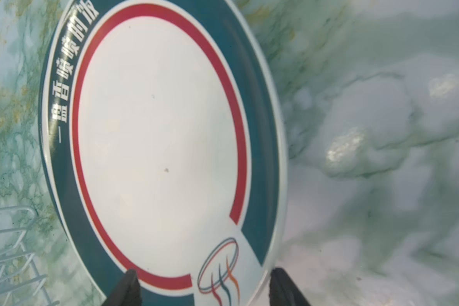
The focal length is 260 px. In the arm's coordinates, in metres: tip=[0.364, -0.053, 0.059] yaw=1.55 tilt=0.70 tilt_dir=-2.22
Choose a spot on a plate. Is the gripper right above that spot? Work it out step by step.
Plate: pixel (160, 150)
Spot straight below the gripper: (227, 255)
Offset right in the image ≈ -0.053 m
Offset up in the image ≈ 0.038 m
Image right, in the arm's axes = (cos(yaw), sin(yaw)) = (cos(1.55), sin(1.55)) = (0.021, 1.000)
Image up, in the arm's axes = (-sin(yaw), cos(yaw)) = (-1.000, 0.021)
Move = offset right × image right + offset up × image up = -0.053 × (0.021, 1.000) + 0.038 × (-1.000, 0.021) = (-0.039, -0.052) m
Target = tip + move = (0.364, -0.053) + (-0.039, -0.052) = (0.325, -0.105) m
Distance to move = √((-0.039)² + (-0.052)²) = 0.065 m
Lined up (within 0.02 m)? 0.065 ≥ 0.02, so no
